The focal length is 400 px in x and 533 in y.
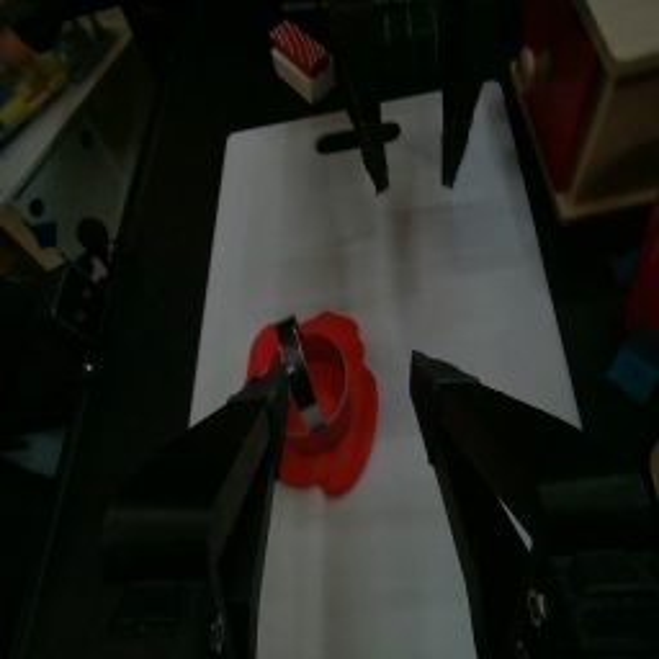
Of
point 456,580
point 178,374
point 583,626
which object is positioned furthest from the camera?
point 178,374

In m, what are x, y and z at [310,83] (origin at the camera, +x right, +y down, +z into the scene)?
(-0.020, -0.195, 0.426)

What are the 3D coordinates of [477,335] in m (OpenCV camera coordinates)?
(0.107, 0.004, 0.291)

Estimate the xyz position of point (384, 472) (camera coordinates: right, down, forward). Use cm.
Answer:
(3.8, 7.3, 27.5)

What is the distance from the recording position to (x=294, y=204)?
37.2 cm

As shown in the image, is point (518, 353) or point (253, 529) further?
point (518, 353)

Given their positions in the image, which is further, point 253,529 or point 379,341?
point 379,341

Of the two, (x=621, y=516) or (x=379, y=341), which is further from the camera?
(x=379, y=341)

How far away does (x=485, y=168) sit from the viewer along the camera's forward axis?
1.141 ft

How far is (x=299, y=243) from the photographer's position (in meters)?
0.355

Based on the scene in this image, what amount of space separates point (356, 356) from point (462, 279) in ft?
0.306

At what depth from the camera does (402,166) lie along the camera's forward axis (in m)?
0.367

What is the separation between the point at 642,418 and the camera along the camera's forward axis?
264 millimetres

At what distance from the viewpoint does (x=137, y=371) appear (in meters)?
0.347

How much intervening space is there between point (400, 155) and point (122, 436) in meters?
0.303

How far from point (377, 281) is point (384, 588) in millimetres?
167

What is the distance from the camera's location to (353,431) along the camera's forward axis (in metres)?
0.286

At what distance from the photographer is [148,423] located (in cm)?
32.6

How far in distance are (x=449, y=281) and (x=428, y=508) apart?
12.9 cm

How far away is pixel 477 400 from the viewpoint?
0.104 meters

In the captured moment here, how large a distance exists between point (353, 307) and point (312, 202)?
0.312ft

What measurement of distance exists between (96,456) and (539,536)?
343mm

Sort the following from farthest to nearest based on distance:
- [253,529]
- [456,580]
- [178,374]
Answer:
[178,374], [456,580], [253,529]
